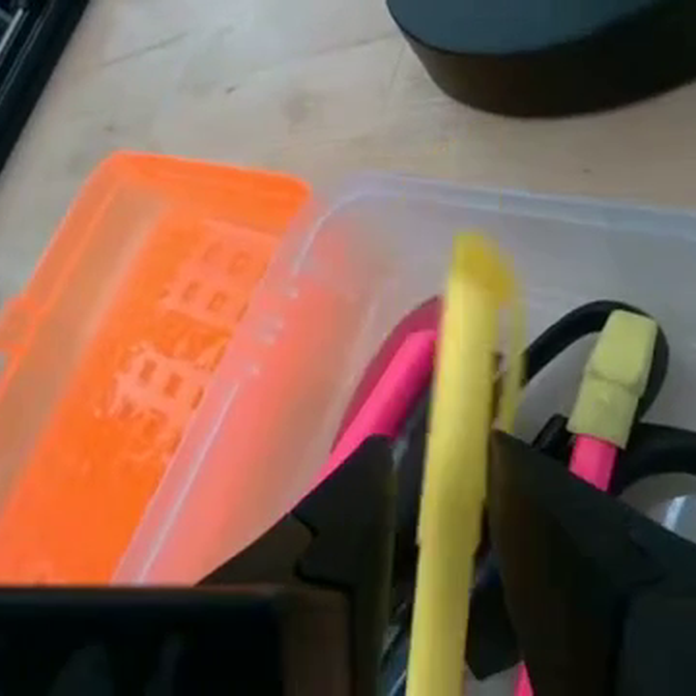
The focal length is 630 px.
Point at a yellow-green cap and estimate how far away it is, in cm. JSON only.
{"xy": [617, 366], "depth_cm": 11.7}
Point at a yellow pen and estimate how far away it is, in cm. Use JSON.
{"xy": [480, 290], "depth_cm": 12.0}
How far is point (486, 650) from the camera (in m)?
0.121
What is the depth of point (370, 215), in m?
0.168
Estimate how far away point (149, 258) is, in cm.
25.8
